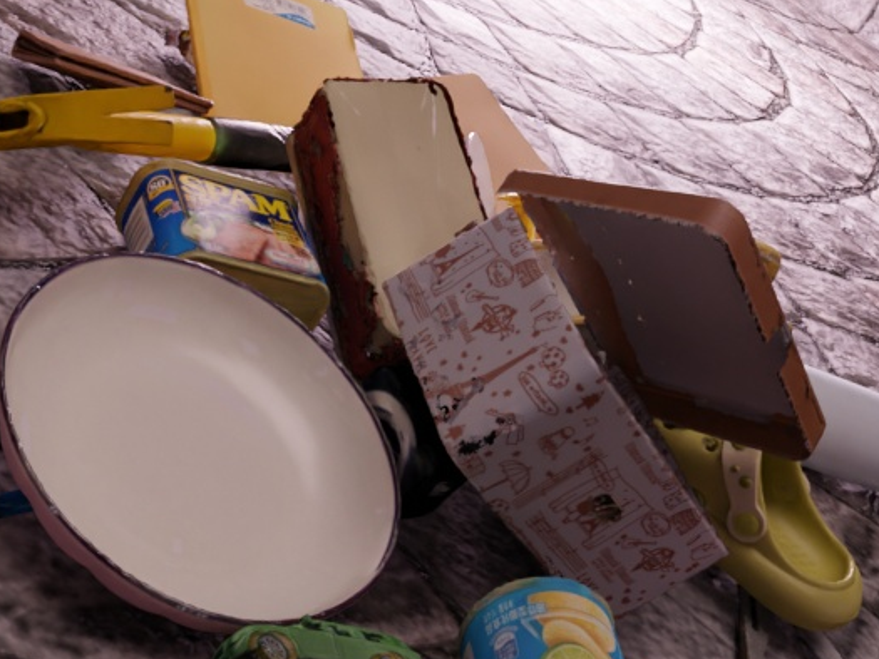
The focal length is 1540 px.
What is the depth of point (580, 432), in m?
0.670
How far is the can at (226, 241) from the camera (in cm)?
82.2
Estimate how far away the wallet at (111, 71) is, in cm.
93.8
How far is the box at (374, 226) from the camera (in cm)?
85.2
